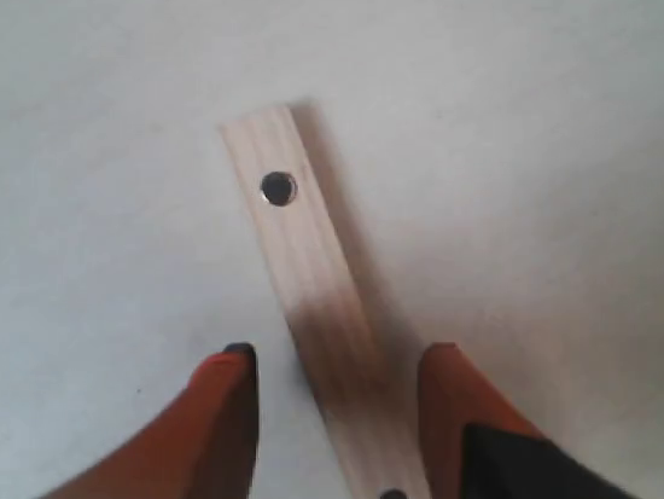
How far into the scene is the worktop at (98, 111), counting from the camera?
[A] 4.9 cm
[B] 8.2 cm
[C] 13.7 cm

[C] 13.7 cm

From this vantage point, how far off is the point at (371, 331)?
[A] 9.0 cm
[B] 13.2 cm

[B] 13.2 cm

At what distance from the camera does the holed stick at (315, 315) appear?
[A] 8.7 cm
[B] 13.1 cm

[B] 13.1 cm

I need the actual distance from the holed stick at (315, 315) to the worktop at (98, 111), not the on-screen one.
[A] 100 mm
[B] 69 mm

[B] 69 mm

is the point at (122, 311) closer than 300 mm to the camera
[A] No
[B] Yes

[B] Yes

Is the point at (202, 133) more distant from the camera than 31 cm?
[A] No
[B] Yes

[A] No

